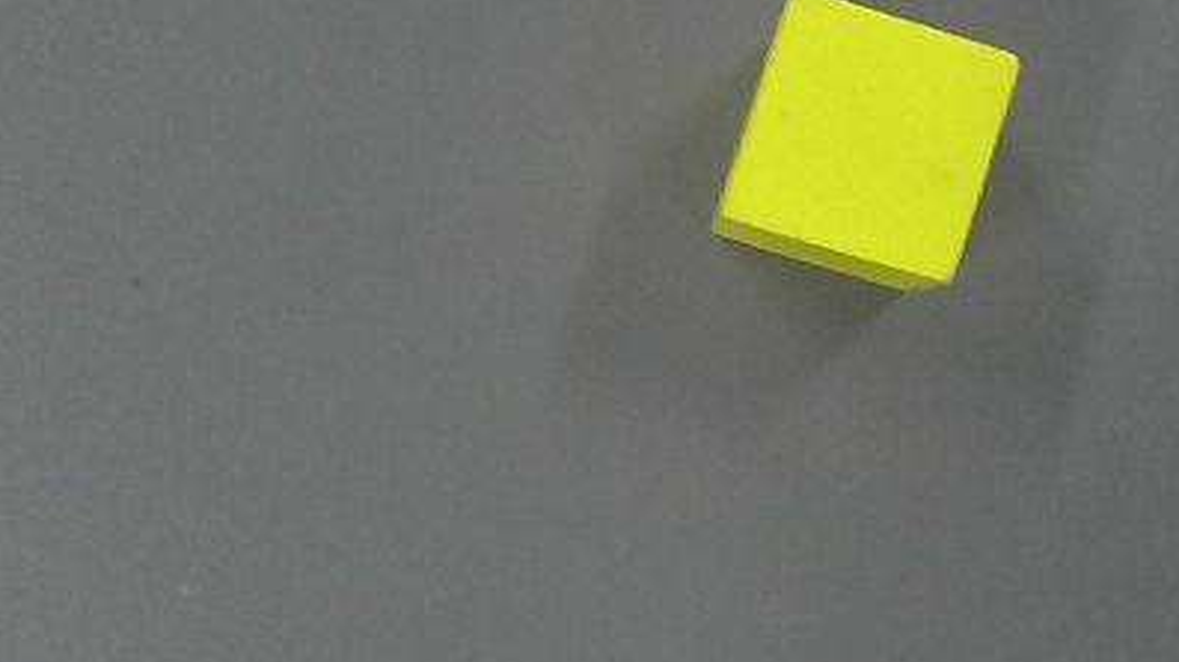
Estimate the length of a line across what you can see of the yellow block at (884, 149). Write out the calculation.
True size ≈ 4.9 cm
Edge pixels: (752, 108), (985, 181)
Size in the image = √((985 - 752)² + (181 - 108)²) = 244 px
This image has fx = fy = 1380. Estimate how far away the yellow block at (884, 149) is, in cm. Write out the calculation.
Depth = focal length · true size / size in the image = 1380 · 4.9 / 244 = 27.7 cm
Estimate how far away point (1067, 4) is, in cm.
33.0
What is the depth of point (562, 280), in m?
0.32
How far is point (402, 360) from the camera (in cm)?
32.1
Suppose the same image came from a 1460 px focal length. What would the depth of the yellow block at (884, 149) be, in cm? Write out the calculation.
Depth = focal length · true size / size in the image = 1460 · 4.9 / 244 = 29.3 cm
